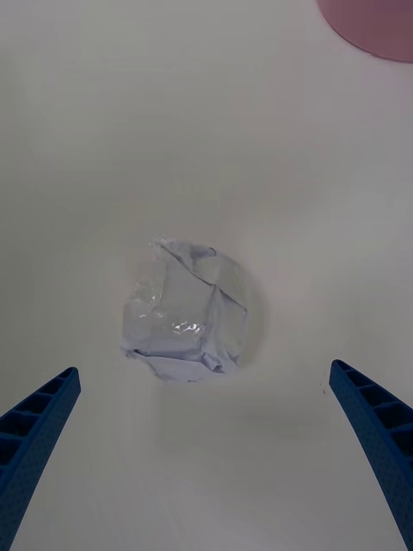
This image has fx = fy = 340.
Operator: Planning a pinch grasp: is the trash narrower than the 4.7 inches finger gap?
Robot: Yes.
